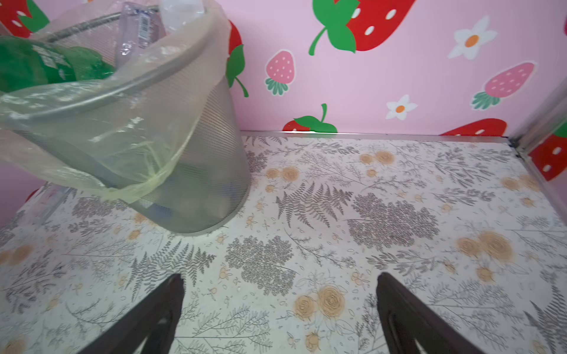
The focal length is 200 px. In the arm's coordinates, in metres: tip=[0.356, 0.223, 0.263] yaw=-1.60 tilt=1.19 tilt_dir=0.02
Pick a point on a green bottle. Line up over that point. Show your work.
Green bottle: pixel (77, 60)
Where the gripper would land: (299, 333)
Gap right in the image ~ -0.258 m
Gap up in the image ~ 0.252 m
Image right, in the arm's axes = (cos(yaw), sin(yaw)) = (cos(-1.60), sin(-1.60)) = (-0.029, -1.000)
Image up, in the arm's axes = (-sin(yaw), cos(yaw)) = (1.000, -0.029)
Move = gap right * image right + gap up * image up = -0.258 * (-0.029, -1.000) + 0.252 * (1.000, -0.029) = (0.259, 0.251) m
Goal = tip + move = (0.356, 0.223) + (0.259, 0.251) = (0.615, 0.474) m
Length of the move = sqrt(0.259**2 + 0.251**2) = 0.361 m
Lined up before moving (within 0.02 m)? 0.361 >= 0.02, so no
